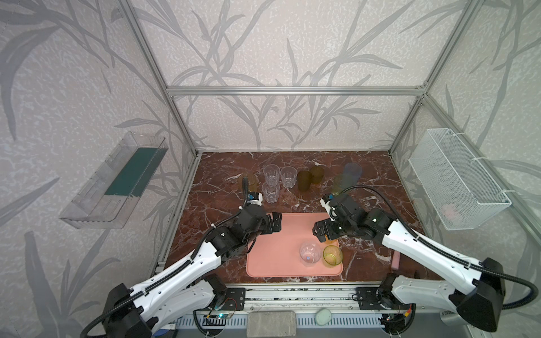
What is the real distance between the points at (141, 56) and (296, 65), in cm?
62.8
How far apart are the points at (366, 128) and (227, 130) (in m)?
0.787
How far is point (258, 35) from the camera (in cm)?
81.4
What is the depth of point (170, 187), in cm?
104.2
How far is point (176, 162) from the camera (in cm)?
110.3
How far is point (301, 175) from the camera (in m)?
1.023
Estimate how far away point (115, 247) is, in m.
0.709
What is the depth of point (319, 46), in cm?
84.6
